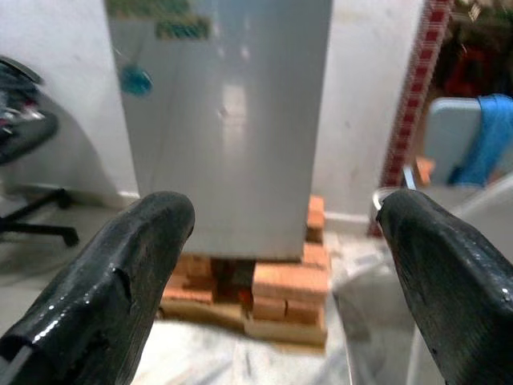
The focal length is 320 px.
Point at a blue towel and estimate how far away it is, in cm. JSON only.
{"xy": [492, 140], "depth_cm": 85.4}
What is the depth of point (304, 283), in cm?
85.4
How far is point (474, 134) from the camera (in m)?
0.873
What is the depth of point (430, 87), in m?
1.071
